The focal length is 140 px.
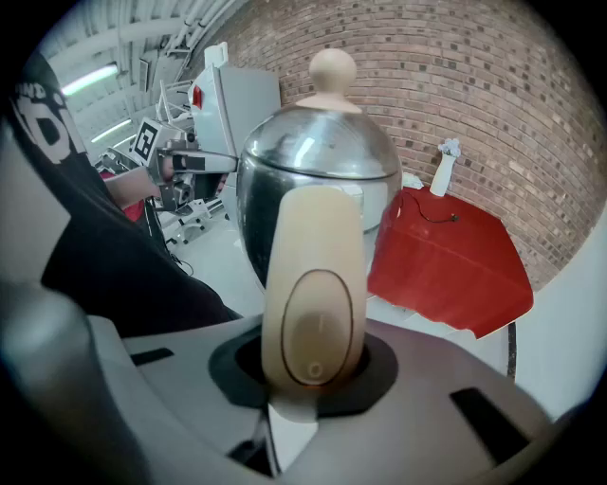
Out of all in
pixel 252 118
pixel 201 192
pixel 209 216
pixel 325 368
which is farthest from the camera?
pixel 209 216

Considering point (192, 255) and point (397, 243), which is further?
point (192, 255)

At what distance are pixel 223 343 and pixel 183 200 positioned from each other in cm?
26.1

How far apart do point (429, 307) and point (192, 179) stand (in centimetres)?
98.3

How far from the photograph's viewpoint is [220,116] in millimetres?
646

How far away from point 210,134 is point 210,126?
0.08 metres

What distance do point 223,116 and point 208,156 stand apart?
897 millimetres

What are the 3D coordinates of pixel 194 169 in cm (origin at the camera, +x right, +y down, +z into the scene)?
(-16.3, -10.5, 17.0)

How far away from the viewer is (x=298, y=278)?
0.07 m

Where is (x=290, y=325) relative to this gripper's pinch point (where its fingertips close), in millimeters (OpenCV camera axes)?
(1, -13, -47)

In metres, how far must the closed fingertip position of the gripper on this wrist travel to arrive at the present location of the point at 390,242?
0.52

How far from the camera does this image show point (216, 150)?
905mm

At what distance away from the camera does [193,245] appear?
1.62 meters

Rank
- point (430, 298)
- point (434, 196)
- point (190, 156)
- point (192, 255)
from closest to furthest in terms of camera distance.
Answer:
point (190, 156) < point (430, 298) < point (434, 196) < point (192, 255)

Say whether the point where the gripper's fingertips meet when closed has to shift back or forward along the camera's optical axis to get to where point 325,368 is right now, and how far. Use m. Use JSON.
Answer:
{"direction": "back", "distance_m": 0.052}

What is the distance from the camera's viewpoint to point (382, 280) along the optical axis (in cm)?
63.5

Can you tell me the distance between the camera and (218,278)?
4.106 feet

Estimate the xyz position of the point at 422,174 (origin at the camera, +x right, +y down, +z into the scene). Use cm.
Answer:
(75.5, -41.3, 71.6)

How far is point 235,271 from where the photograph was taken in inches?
51.50

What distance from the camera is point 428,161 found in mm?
648

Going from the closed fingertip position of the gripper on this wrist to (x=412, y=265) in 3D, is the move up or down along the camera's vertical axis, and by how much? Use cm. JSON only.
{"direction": "down", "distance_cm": 5.4}

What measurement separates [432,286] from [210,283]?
165.9cm

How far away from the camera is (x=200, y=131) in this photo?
87.4 centimetres

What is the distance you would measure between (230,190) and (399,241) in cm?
125.7

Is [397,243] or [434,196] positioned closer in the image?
[397,243]

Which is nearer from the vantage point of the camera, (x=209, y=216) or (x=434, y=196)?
(x=434, y=196)

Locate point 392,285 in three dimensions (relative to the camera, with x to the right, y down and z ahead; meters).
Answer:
(0.426, 0.226, 0.614)
